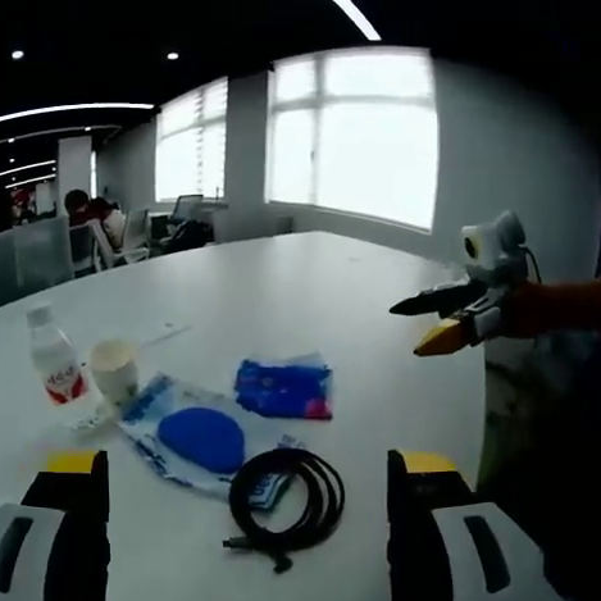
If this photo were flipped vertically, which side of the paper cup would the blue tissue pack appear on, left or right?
Right.
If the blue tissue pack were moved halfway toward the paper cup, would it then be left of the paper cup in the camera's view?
No.
